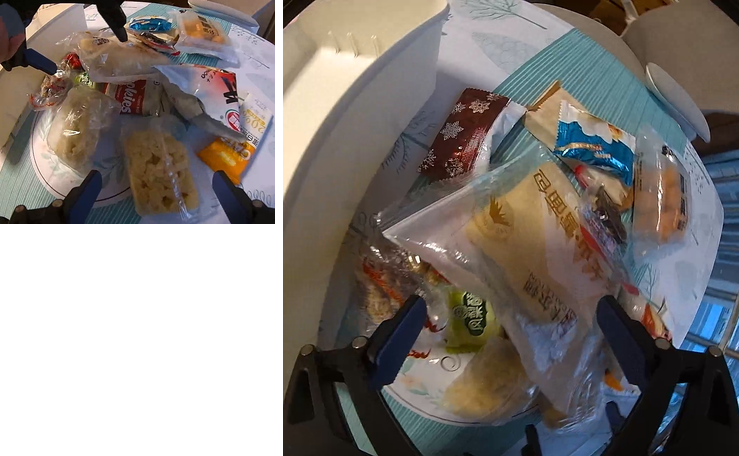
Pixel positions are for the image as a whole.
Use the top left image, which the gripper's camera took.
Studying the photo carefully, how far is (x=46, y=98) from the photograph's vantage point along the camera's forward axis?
7.47 inches

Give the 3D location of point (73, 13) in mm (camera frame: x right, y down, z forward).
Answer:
(-125, -185, 220)

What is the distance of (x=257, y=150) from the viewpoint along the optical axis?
138 millimetres

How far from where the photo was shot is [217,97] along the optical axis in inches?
4.25

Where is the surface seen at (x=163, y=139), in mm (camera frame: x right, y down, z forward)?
(23, 25, 134)

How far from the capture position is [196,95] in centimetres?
11.0

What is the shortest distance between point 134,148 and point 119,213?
0.232 ft

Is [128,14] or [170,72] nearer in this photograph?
[170,72]

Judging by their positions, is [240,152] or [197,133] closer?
[240,152]

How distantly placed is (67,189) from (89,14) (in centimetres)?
45.0

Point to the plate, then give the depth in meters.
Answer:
[40, 157], 0.170 meters

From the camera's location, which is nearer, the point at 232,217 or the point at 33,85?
the point at 232,217

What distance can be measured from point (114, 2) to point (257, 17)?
58.3cm

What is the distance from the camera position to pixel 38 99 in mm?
186

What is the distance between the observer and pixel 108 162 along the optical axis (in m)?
0.156

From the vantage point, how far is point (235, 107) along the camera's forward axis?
0.106 metres

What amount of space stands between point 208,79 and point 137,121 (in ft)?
0.295

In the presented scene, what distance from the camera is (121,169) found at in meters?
0.151
